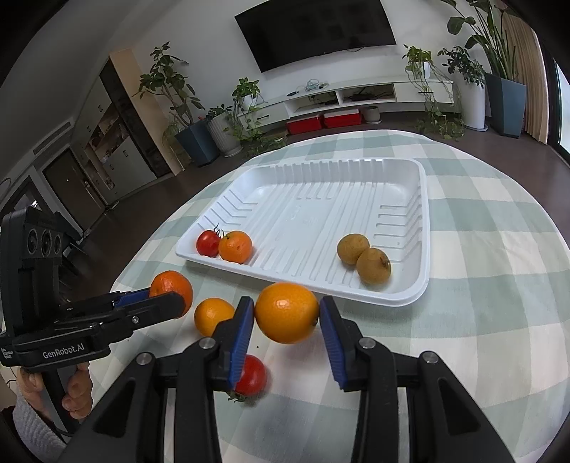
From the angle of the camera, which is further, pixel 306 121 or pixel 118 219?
pixel 118 219

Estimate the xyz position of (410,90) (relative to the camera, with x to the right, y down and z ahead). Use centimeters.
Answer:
(98.3, -123.7, 118.7)

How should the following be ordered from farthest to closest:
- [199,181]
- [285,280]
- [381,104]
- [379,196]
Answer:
[199,181] > [381,104] > [379,196] > [285,280]

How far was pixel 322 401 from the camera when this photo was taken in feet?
0.385

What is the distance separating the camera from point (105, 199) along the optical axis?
3.973m

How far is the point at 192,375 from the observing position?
58mm

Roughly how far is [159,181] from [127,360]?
3564 millimetres

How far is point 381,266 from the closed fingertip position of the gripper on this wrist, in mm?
77

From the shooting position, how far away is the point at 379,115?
1.618 m

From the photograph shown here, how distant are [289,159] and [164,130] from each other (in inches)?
120.50

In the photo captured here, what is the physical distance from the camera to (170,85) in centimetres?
186.0

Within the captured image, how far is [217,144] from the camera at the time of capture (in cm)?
219.1

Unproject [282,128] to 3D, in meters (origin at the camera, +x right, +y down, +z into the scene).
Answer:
(-0.037, -1.270, 2.102)

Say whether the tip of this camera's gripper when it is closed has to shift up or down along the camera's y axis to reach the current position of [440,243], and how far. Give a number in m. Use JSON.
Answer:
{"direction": "up", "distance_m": 0.039}

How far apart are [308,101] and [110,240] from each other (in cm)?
293.6

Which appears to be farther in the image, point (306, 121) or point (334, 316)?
point (306, 121)

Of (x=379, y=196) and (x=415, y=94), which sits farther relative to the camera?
(x=415, y=94)

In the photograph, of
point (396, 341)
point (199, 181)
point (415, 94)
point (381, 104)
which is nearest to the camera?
point (396, 341)

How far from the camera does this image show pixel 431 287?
0.467 feet

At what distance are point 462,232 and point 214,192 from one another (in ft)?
1.333

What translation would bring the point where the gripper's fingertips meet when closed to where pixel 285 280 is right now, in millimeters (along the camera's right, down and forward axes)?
(-2, -11, 33)

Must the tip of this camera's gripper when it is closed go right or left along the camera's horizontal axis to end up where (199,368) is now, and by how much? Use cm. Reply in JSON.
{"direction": "left", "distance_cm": 3.1}

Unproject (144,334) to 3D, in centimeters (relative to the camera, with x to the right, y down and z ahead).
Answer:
(-17.2, 10.7, 20.8)

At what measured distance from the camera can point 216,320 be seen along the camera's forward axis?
15.9 centimetres

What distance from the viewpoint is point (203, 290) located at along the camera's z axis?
22.7 centimetres

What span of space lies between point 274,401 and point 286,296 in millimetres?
84

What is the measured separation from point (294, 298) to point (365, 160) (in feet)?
0.711
